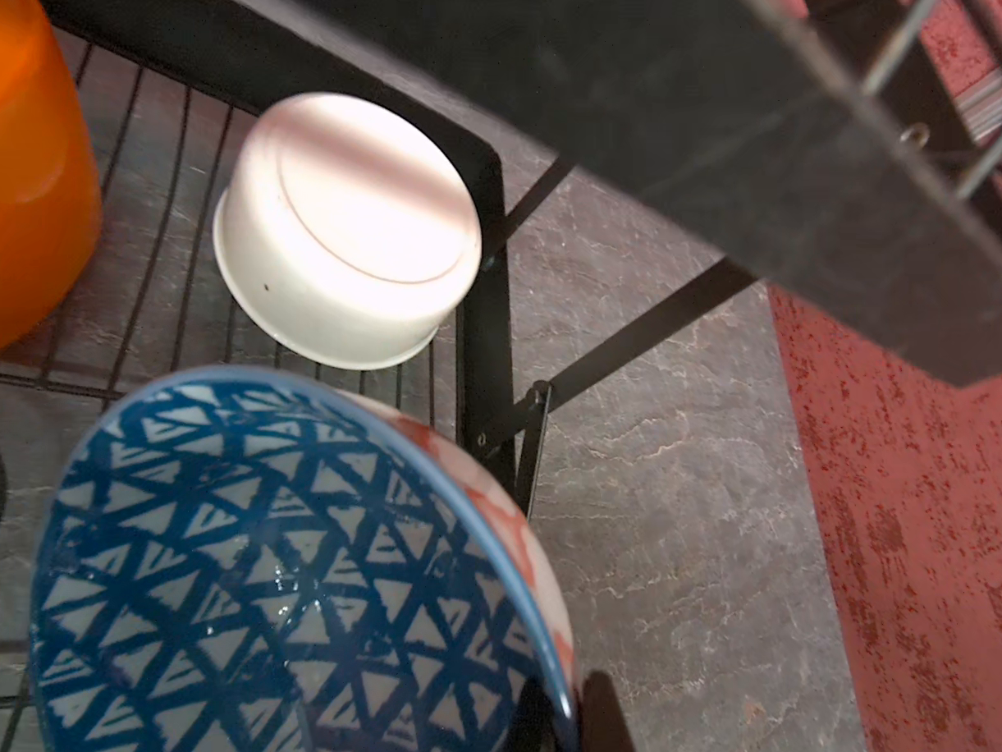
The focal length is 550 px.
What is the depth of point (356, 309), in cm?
21.6
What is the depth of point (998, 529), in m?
0.459
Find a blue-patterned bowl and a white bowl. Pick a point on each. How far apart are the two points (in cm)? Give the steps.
Blue-patterned bowl: pixel (290, 633), depth ≈ 14.2 cm
White bowl: pixel (345, 229), depth ≈ 21.6 cm
Difference across the image ≈ 11.8 cm
Depth difference = 21.6 - 14.2 = 7.4 cm
Total distance = sqrt(difference across the image^2 + depth difference^2) = sqrt(11.8^2 + 7.4^2) = 13.9 cm
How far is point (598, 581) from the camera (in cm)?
33.3
